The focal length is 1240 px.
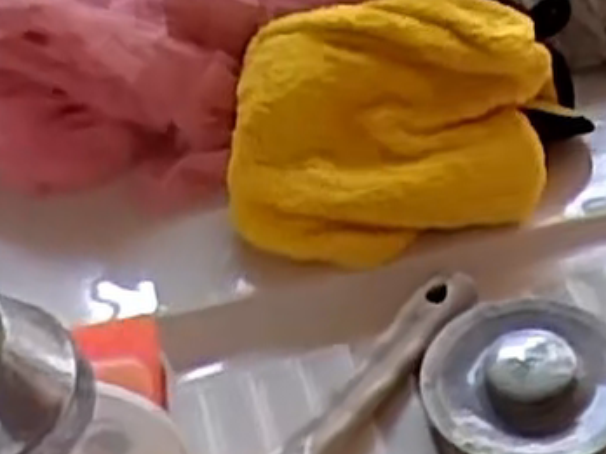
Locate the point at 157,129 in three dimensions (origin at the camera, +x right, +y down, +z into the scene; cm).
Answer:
(-7.1, -4.8, 61.3)

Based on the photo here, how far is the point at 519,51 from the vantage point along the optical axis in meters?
0.53

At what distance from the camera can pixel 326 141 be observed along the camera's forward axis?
54.5cm

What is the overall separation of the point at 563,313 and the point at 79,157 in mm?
253

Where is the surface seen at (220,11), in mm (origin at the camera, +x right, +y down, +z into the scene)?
(-40, -105, 602)

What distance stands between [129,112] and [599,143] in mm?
229

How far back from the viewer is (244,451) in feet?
1.80

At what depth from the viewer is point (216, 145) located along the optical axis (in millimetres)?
601

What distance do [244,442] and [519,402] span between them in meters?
0.14

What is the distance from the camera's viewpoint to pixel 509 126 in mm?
549

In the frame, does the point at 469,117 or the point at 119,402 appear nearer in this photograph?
the point at 119,402

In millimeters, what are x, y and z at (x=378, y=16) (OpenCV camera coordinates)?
(34, -95, 553)

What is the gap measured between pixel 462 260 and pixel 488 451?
117 mm

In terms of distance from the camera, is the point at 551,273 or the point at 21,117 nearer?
the point at 551,273

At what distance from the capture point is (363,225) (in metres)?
0.54

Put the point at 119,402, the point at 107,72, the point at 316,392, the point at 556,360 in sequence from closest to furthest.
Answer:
1. the point at 119,402
2. the point at 556,360
3. the point at 316,392
4. the point at 107,72

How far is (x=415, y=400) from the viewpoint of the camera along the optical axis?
1.615 ft

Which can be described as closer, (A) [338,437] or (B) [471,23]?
(A) [338,437]

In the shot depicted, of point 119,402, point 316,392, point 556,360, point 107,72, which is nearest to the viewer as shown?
point 119,402

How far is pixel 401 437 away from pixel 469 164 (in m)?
0.12

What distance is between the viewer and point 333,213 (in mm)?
536

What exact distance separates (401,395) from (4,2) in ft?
0.87

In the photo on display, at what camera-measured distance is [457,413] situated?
0.47 meters
